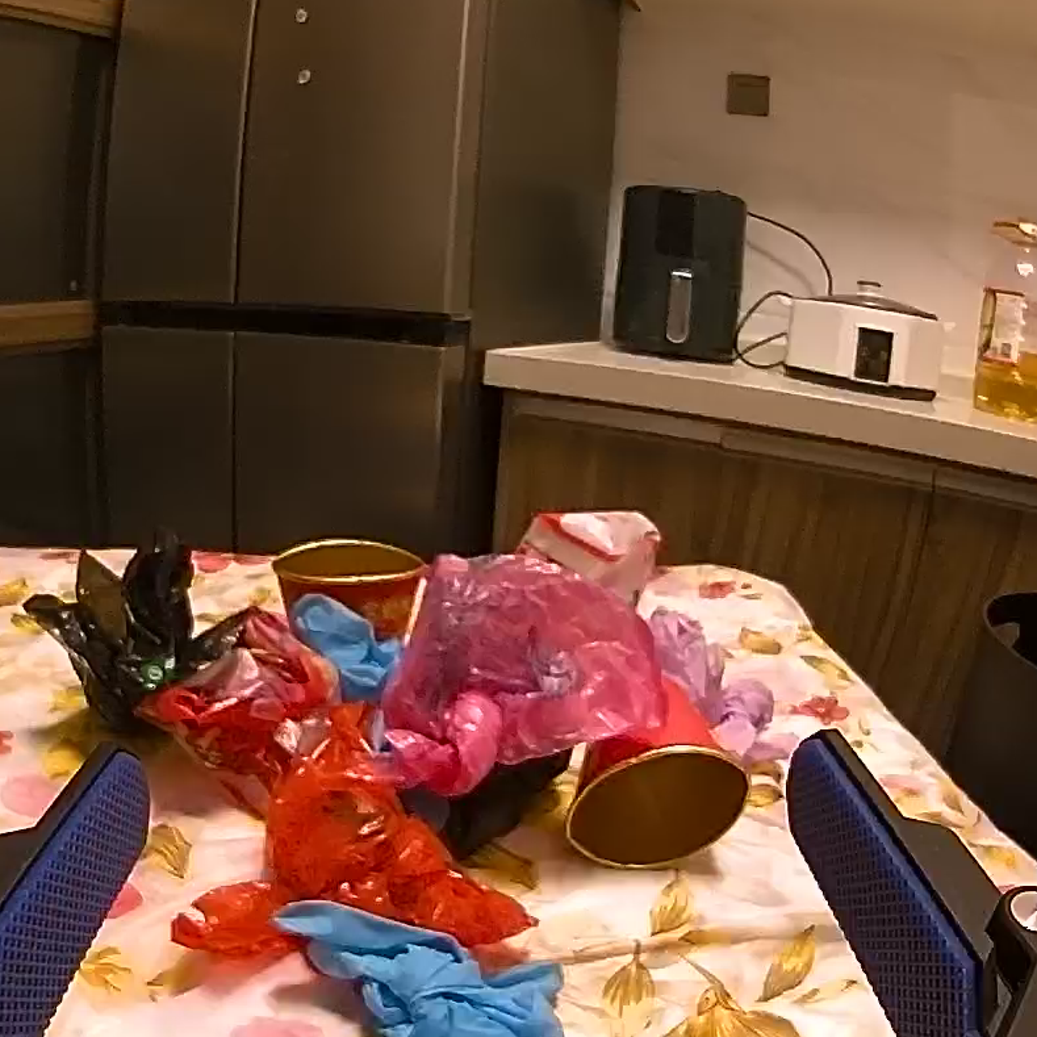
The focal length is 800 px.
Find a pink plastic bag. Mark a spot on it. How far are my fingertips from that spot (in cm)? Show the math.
Where the fingertips would meet: at (467, 737), depth ≈ 13.1 cm
Pink plastic bag: at (526, 661), depth ≈ 32.1 cm
Forward = object depth − fingertip depth = 32.1 − 13.1 = 19.0 cm
Right of the fingertips ≈ 2.3 cm
Down from the fingertips ≈ 1.9 cm
Straight-line distance = √(forward² + right² + down²) = √(19.0² + 2.3² + 1.9²) = 19.2 cm
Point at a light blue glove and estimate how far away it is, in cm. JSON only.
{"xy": [460, 1035], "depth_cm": 22.6}
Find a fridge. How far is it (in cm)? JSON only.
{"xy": [358, 174], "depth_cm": 100.1}
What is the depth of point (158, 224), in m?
1.178
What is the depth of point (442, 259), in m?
0.984
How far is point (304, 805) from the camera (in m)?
0.278
